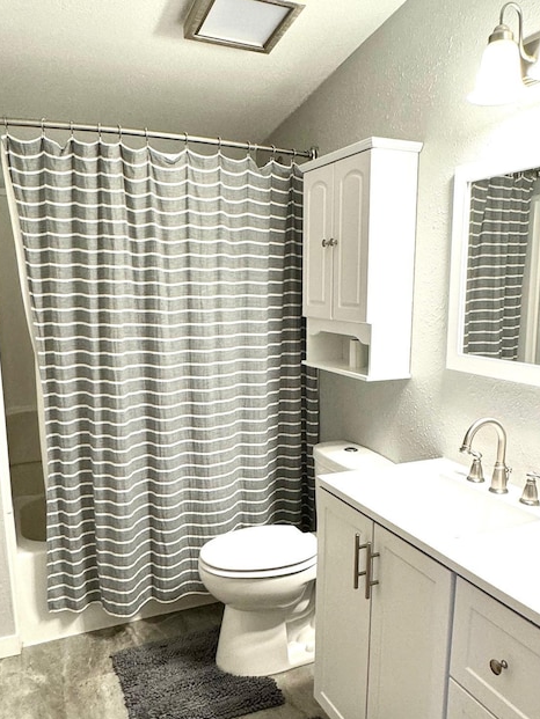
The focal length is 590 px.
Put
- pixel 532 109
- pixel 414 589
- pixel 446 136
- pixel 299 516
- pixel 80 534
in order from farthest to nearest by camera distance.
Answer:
1. pixel 299 516
2. pixel 80 534
3. pixel 446 136
4. pixel 532 109
5. pixel 414 589

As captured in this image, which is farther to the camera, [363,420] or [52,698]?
[363,420]

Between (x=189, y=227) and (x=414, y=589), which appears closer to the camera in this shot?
(x=414, y=589)

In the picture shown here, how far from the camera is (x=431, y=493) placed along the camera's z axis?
1717 millimetres

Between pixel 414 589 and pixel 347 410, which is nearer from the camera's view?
pixel 414 589

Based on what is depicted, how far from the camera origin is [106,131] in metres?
2.31

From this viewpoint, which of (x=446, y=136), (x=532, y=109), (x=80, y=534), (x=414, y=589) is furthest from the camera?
(x=80, y=534)

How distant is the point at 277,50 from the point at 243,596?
2.01 meters

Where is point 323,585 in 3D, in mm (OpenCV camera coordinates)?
(163, 684, 1732)

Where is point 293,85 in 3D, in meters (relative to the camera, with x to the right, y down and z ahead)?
(0.10, -1.17, 2.61)

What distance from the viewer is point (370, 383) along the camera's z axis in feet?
7.93

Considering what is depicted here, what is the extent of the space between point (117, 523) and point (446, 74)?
6.57 ft

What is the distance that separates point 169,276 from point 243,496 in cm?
101

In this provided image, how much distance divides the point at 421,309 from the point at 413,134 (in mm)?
607

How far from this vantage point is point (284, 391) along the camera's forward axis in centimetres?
269

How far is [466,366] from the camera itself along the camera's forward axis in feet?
6.14

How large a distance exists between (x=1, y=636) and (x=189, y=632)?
721mm

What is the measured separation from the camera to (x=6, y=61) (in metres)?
2.28

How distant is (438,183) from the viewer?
199 centimetres

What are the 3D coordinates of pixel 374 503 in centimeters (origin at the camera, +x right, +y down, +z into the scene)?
(27, 38, 151)

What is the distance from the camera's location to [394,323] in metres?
2.12

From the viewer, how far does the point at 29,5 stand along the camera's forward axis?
1967 millimetres

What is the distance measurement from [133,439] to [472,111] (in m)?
1.68
